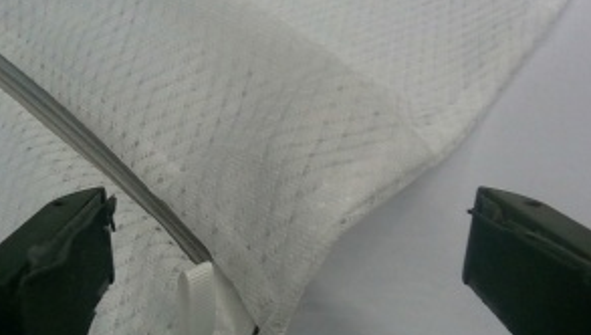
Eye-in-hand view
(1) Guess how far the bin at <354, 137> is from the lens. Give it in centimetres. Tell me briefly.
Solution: I don't see any bin in this image.
(2) Measure the spot at pixel <507, 65> to the spot at pixel <120, 89>, straight line. Give it in centimetres. Tell me briefly.
Solution: 17.3 cm
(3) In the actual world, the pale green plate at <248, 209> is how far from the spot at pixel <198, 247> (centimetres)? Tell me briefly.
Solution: I don't see a pale green plate.
(4) From the camera, how far is the strip at <27, 83> (centimetres)? Tell me briefly.
Solution: The depth is 16.5 cm.
(5) For this image, determine the depth of the spot at pixel <551, 200>. Give it in centimetres. Tell me briefly.
Solution: 17.9 cm, roughly.
